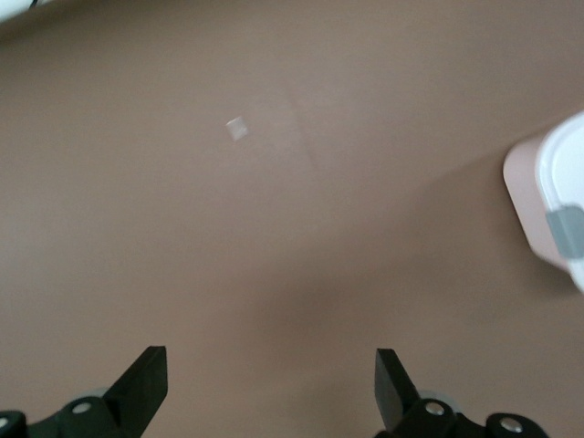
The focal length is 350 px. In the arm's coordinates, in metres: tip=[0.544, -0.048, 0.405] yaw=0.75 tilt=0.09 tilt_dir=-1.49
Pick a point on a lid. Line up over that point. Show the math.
Lid: pixel (560, 159)
Where the gripper would land: (303, 220)
Offset right in the picture ≈ 0.309 m
Offset up in the picture ≈ 0.088 m
Picture right, in the arm's axes = (cos(yaw), sin(yaw)) = (cos(0.75), sin(0.75)) = (0.732, 0.682)
Picture up, in the arm's axes = (-sin(yaw), cos(yaw)) = (-0.682, 0.732)
Move = offset right × picture right + offset up × picture up = 0.309 × (0.732, 0.682) + 0.088 × (-0.682, 0.732) = (0.166, 0.275) m
Target = tip + move = (0.544, -0.048) + (0.166, 0.275) = (0.710, 0.227) m
Length of the move = √(0.166² + 0.275²) = 0.321 m
Already lined up (within 0.02 m)? 0.321 ≥ 0.02, so no
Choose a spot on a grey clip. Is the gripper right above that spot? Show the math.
Grey clip: pixel (567, 221)
Where the gripper would land: (303, 220)
Offset right in the picture ≈ 0.317 m
Offset up in the picture ≈ 0.016 m
Picture right, in the arm's axes = (cos(yaw), sin(yaw)) = (cos(0.75), sin(0.75)) = (0.732, 0.682)
Picture up, in the arm's axes = (-sin(yaw), cos(yaw)) = (-0.682, 0.732)
Move = offset right × picture right + offset up × picture up = 0.317 × (0.732, 0.682) + 0.016 × (-0.682, 0.732) = (0.221, 0.228) m
Target = tip + move = (0.544, -0.048) + (0.221, 0.228) = (0.765, 0.180) m
Length of the move = √(0.221² + 0.228²) = 0.318 m
Lined up (within 0.02 m)? 0.318 ≥ 0.02, so no
